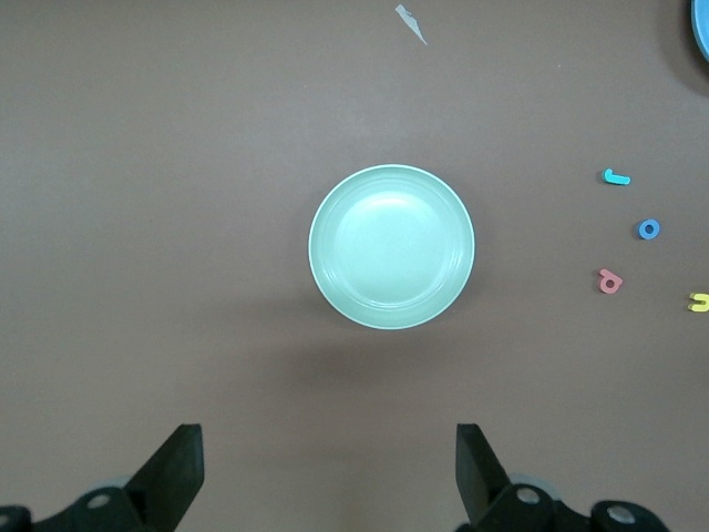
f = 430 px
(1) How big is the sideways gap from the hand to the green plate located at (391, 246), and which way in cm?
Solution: Probably 5.1 centimeters to the right.
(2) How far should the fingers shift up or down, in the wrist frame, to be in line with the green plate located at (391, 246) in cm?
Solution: Shift 6.0 centimeters up to line up.
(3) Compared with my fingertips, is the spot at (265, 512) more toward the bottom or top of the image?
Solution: The spot at (265, 512) is closer to the bottom edge than the fingertips.
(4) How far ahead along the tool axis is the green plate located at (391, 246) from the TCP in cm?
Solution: About 37.5 centimeters, forward only.
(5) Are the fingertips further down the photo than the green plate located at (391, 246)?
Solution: Yes.
